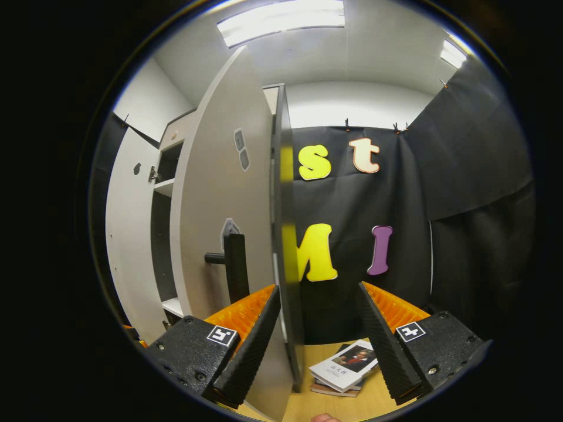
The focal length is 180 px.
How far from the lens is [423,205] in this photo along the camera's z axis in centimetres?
74.8

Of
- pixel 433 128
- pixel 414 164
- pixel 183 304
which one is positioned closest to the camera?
pixel 183 304

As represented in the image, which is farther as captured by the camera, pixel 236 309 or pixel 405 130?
pixel 405 130

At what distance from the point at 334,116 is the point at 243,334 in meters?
1.19

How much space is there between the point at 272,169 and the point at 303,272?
61.0 centimetres

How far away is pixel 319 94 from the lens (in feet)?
3.28

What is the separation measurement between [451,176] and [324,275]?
855 millimetres

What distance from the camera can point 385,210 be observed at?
2.568 ft

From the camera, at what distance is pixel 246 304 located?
11.1cm

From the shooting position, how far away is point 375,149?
83.2 centimetres

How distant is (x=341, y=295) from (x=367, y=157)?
2.705ft

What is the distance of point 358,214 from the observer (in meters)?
0.80

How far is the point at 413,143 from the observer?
76.5 centimetres

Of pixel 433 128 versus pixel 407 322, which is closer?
pixel 407 322

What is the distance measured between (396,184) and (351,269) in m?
0.57

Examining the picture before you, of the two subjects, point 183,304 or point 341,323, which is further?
point 341,323

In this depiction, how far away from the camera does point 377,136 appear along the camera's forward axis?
84.9 cm

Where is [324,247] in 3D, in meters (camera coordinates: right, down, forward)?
(0.194, 0.191, 0.789)

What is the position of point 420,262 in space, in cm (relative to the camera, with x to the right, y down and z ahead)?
(75.0, 31.0, 70.6)

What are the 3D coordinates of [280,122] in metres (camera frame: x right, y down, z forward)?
(-0.013, -0.245, 0.377)

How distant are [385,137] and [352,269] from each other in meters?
0.89

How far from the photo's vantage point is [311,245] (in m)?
0.80

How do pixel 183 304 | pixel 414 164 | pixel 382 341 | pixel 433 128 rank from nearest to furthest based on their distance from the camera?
pixel 382 341 < pixel 183 304 < pixel 433 128 < pixel 414 164
